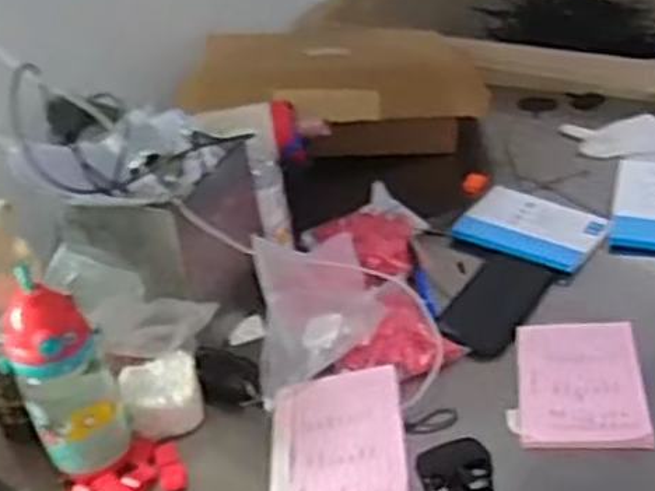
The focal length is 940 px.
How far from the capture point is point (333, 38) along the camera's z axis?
1475mm

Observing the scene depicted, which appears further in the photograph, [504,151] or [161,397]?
[504,151]

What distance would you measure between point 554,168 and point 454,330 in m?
0.384

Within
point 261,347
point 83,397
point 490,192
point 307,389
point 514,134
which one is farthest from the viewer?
point 514,134

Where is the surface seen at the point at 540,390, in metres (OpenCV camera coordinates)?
(0.215, 0.147, 0.931)

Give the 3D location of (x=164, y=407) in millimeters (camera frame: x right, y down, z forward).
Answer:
(-158, 158, 939)

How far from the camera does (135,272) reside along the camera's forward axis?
3.362 feet

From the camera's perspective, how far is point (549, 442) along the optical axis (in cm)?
87.7

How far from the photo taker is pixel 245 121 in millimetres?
1127

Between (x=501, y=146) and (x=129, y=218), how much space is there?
596 millimetres

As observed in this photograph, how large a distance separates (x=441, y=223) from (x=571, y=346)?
0.999 ft

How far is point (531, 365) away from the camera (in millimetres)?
964

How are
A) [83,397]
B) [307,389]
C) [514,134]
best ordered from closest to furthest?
[83,397] < [307,389] < [514,134]

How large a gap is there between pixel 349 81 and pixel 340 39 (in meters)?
0.206

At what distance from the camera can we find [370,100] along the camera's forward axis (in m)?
1.278

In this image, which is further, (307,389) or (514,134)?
(514,134)

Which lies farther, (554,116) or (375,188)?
(554,116)

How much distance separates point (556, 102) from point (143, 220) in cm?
76.8

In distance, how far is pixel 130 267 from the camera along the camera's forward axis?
3.376 feet

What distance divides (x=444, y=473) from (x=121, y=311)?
372 millimetres

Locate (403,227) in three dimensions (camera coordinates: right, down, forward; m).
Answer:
(0.096, -0.023, 1.178)

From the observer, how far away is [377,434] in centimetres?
90.1

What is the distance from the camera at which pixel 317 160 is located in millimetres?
1365
